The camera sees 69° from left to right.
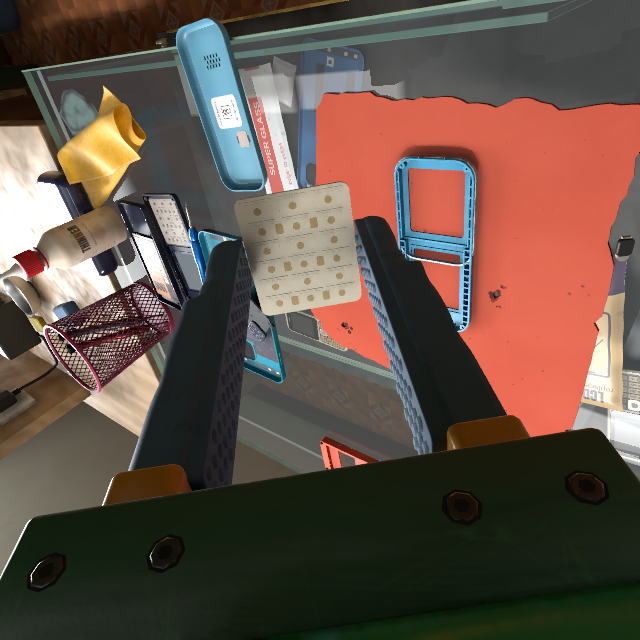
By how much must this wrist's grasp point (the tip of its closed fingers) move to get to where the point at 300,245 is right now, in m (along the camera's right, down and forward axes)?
(0.000, -0.001, -0.003)

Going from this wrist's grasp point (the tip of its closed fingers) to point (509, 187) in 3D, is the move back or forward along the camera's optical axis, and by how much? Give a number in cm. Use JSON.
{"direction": "forward", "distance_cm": 7.0}

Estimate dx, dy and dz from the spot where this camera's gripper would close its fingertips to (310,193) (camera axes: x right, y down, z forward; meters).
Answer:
(0.003, -0.017, -0.013)

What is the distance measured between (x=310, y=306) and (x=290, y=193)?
0.045 m

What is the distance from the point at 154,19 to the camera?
62.12 inches

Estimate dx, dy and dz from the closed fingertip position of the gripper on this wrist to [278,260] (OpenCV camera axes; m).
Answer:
(-0.008, 0.004, 0.000)

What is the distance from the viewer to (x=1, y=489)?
2215mm

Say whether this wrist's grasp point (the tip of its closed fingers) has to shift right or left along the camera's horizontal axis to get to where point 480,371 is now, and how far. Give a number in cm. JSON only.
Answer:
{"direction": "right", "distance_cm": 3.8}

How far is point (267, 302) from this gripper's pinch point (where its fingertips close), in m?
0.025

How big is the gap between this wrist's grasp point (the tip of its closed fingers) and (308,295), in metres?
0.018

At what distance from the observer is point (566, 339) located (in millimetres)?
264

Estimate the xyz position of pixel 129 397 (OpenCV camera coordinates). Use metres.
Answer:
(-0.347, 0.141, 0.838)

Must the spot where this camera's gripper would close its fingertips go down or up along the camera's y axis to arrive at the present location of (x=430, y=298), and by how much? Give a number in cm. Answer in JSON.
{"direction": "down", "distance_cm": 2.0}

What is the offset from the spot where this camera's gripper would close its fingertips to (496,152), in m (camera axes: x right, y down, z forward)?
(0.095, -0.059, 0.065)

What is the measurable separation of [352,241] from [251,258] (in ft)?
0.120

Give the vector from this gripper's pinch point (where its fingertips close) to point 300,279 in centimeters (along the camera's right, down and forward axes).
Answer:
(-0.1, 1.0, 0.5)

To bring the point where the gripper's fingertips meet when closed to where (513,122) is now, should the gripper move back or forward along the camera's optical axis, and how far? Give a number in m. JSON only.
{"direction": "forward", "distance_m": 0.053}

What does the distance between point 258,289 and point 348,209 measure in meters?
0.045

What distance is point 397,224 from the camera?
283mm

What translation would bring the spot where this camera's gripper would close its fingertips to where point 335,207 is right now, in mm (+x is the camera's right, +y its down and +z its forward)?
(12, -13, -9)
